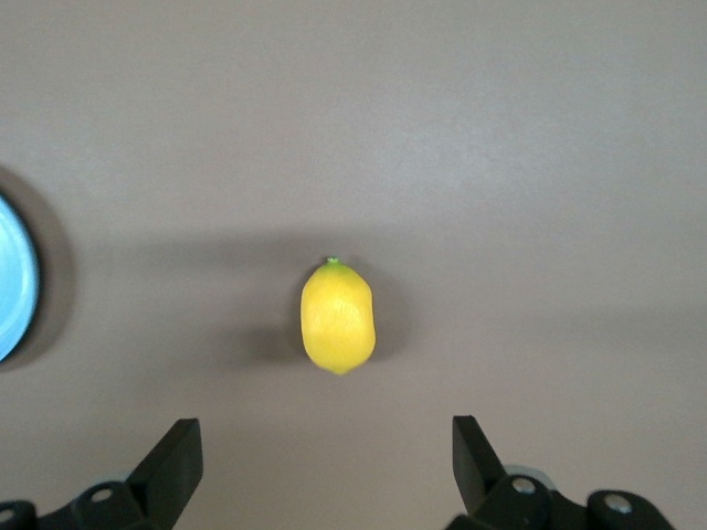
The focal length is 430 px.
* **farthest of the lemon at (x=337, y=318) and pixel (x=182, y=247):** pixel (x=182, y=247)
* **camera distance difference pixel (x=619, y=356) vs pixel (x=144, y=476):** 25.8 cm
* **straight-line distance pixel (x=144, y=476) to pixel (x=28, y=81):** 38.4 cm
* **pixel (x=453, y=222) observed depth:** 35.9 cm
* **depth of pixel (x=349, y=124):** 35.0 cm
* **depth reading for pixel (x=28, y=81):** 35.2 cm
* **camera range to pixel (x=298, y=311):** 37.4 cm
